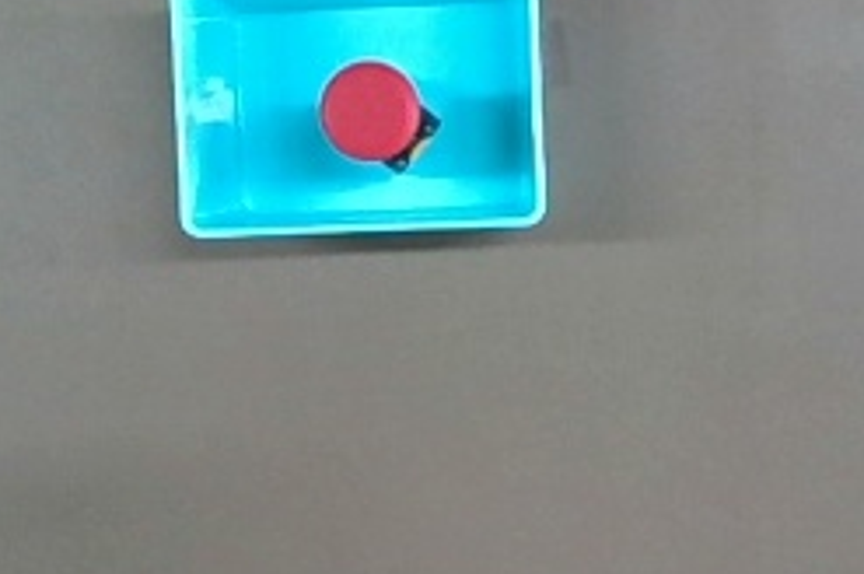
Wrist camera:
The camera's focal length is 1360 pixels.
[request] How wide does the red button measure? In millimeters, please. Reply in plain English.
[reply] roughly 38 millimeters
